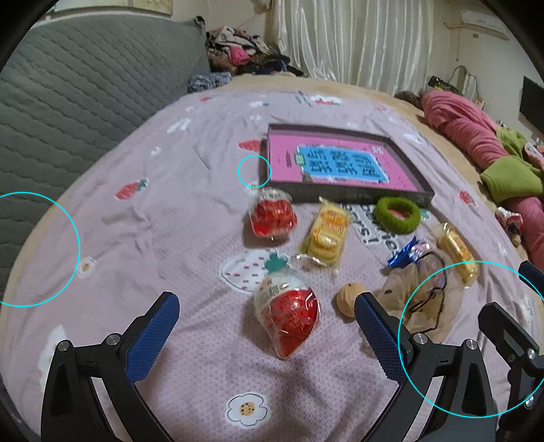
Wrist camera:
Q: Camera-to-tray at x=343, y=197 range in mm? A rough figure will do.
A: 301 mm
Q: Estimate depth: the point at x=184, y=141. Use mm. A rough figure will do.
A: 427 mm
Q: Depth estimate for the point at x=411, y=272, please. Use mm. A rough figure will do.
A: 168 mm
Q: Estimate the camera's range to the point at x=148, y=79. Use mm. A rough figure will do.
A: 598 mm
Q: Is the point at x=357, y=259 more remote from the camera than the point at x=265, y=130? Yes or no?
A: no
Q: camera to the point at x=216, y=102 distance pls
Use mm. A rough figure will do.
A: 631 mm
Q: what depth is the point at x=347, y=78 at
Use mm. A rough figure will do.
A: 1950 mm
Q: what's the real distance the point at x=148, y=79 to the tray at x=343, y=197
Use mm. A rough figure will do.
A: 908 mm
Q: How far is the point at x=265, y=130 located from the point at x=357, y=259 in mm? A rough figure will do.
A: 381 mm
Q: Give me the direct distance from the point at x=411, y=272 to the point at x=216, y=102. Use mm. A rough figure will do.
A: 758 mm
